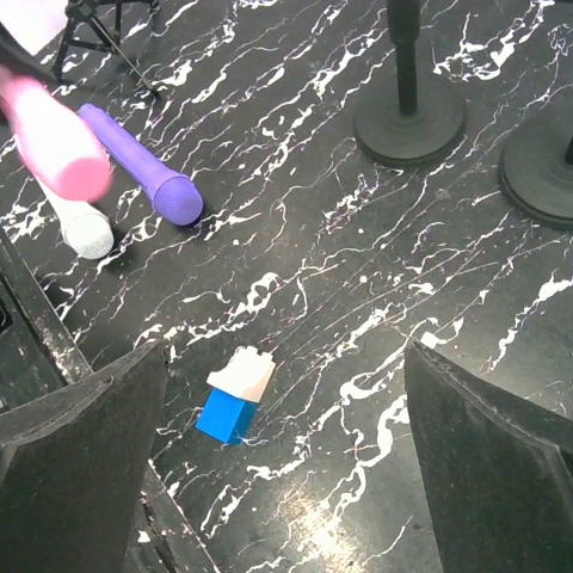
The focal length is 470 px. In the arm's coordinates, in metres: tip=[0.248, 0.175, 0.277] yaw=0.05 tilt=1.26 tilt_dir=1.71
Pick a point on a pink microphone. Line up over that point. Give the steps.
Pink microphone: at (61, 149)
Where the gripper would land: (369, 432)
Gap right in the picture ~ -0.146 m
Gap up in the picture ~ 0.140 m
Picture right, in the arm's axes = (cos(yaw), sin(yaw)) = (cos(0.05), sin(0.05)) = (0.999, 0.050)
Picture up, in the arm's axes = (-sin(yaw), cos(yaw)) = (-0.050, 0.999)
Move = gap right * picture right + gap up * picture up = -0.146 * (0.999, 0.050) + 0.140 * (-0.050, 0.999) = (-0.153, 0.133) m
New position = tip + move = (0.248, 0.175) + (-0.153, 0.133) = (0.095, 0.308) m
Distance to move = sqrt((-0.153)**2 + 0.133**2) = 0.203 m
Already lined up (within 0.02 m)? 0.203 >= 0.02, so no
